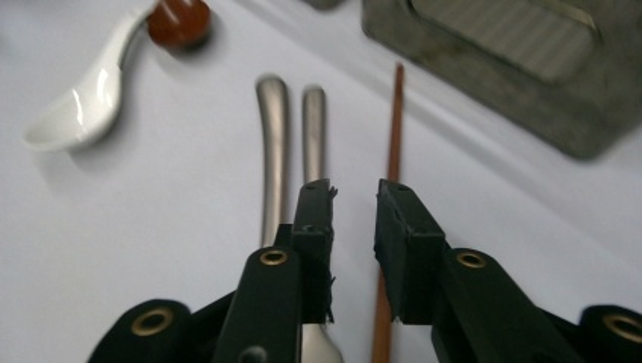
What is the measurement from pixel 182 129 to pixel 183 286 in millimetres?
89

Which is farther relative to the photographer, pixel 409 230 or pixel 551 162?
pixel 551 162

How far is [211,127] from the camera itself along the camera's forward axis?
0.187m

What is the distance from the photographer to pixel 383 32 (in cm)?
19.4

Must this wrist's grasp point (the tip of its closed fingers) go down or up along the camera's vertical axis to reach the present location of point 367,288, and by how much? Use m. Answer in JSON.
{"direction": "down", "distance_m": 0.039}

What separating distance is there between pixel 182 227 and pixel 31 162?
108mm

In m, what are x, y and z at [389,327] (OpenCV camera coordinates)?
(0.028, 0.059, 0.131)

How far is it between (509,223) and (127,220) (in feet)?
0.604

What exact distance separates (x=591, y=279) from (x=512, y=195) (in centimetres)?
4.4

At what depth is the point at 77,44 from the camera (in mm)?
231

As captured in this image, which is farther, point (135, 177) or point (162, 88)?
point (162, 88)

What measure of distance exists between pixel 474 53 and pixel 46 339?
0.773 feet

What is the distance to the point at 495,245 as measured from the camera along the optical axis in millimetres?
144

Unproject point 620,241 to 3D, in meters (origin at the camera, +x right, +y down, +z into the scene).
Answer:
(0.128, 0.026, 0.140)

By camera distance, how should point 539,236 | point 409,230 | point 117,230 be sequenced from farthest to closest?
point 117,230, point 539,236, point 409,230

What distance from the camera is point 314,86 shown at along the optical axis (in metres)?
0.192

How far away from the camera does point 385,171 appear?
16.5 cm

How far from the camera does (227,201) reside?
0.543 ft

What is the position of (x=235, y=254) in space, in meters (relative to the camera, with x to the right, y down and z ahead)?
(-0.040, 0.034, 0.153)

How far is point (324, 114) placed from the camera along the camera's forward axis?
0.182 metres

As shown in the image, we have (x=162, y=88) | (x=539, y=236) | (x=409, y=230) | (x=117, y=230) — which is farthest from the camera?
(x=162, y=88)

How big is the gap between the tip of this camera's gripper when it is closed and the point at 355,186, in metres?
0.051

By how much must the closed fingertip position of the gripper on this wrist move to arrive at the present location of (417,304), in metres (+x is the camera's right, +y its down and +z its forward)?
(0.013, 0.022, -0.038)

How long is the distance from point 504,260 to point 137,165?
0.190m

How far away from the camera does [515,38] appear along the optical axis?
195mm

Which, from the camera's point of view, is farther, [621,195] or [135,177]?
[135,177]

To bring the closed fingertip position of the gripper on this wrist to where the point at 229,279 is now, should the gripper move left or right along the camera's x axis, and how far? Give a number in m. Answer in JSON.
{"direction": "left", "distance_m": 0.050}
